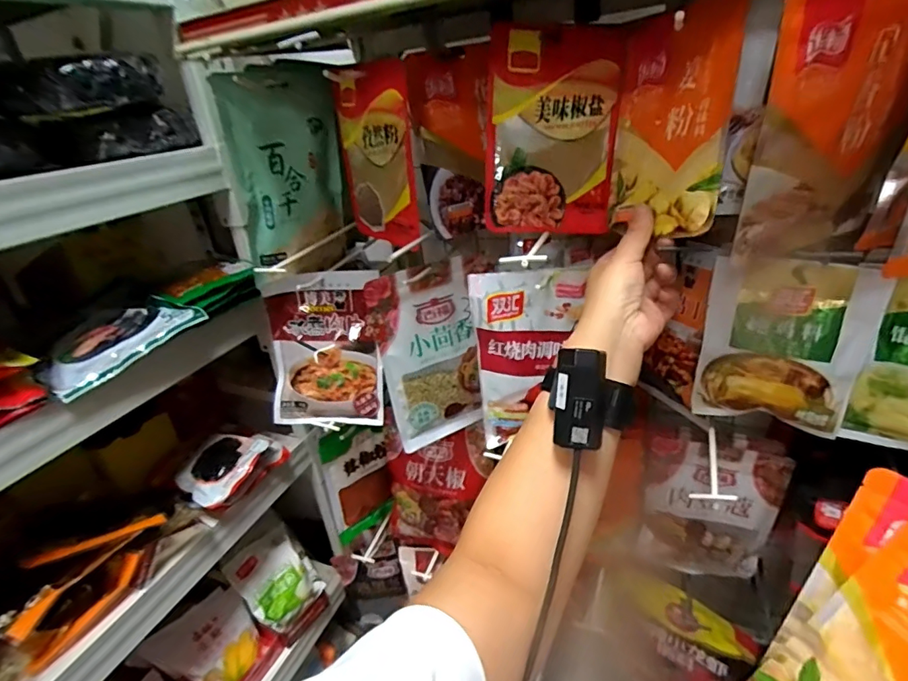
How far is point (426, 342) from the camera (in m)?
0.57
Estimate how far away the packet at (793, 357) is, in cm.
45.8
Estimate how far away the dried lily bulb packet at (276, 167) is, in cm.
57.0
